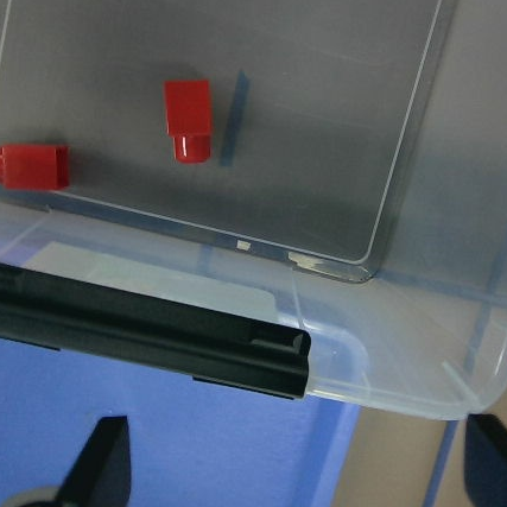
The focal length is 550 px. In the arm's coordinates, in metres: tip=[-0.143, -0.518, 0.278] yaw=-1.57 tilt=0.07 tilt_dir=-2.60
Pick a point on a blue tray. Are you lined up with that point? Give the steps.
Blue tray: pixel (27, 437)
Spot straight below the gripper: (259, 239)
Gap right in the image ≈ -0.195 m
Gap up in the image ≈ -0.164 m
Image right, in the arm's axes = (cos(yaw), sin(yaw)) = (cos(-1.57), sin(-1.57)) = (0.001, -1.000)
Image up, in the arm's axes = (-sin(yaw), cos(yaw)) = (1.000, 0.001)
Move = gap right × image right + gap up × image up = -0.195 × (0.001, -1.000) + (-0.164) × (1.000, 0.001) = (-0.164, 0.195) m
Target = tip + move = (-0.143, -0.518) + (-0.164, 0.195) = (-0.307, -0.323) m
Distance to move = √((-0.164)² + 0.195²) = 0.255 m
Lined up (within 0.02 m)? 0.255 ≥ 0.02, so no
